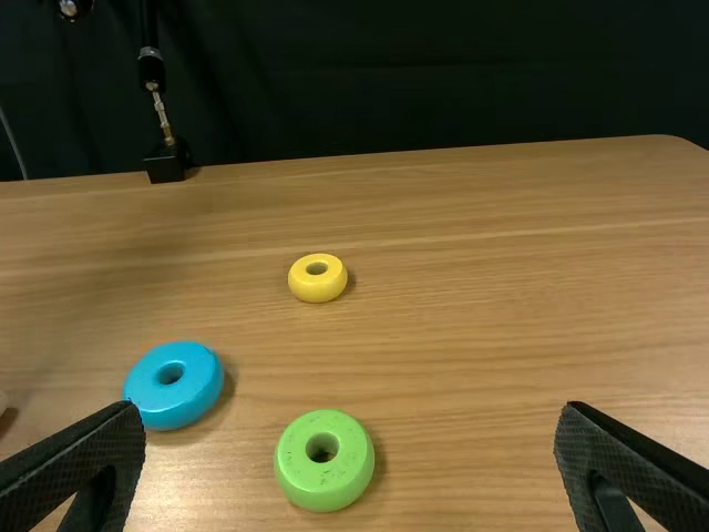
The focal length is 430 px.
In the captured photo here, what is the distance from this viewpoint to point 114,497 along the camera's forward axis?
0.277 ft

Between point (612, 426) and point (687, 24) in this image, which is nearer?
point (612, 426)

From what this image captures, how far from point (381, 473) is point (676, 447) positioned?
162 mm

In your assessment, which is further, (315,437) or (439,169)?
(439,169)

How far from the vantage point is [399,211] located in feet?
1.530

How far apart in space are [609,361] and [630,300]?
0.074 meters

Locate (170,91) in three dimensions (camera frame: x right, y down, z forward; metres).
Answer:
(-0.273, -0.272, 0.657)

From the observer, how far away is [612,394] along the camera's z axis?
0.264m

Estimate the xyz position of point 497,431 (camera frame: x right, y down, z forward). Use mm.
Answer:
(87, 95, 248)

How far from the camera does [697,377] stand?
27.0cm

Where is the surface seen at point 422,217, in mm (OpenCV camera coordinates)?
(79, -53, 452)

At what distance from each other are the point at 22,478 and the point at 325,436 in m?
0.184

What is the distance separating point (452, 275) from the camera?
370 mm

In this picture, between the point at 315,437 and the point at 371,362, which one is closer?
the point at 315,437

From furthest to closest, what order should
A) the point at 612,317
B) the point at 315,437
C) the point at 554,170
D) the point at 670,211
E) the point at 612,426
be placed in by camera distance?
the point at 554,170 → the point at 670,211 → the point at 612,317 → the point at 315,437 → the point at 612,426

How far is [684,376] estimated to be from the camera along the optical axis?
0.270 metres

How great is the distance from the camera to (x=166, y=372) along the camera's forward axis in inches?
11.02

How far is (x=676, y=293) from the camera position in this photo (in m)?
0.333

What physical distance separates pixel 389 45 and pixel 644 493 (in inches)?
25.52

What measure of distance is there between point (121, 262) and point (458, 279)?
1.055 feet

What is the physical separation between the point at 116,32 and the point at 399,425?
0.663 meters

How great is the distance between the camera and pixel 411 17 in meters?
0.589

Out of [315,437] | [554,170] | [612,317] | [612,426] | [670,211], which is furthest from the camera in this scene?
[554,170]
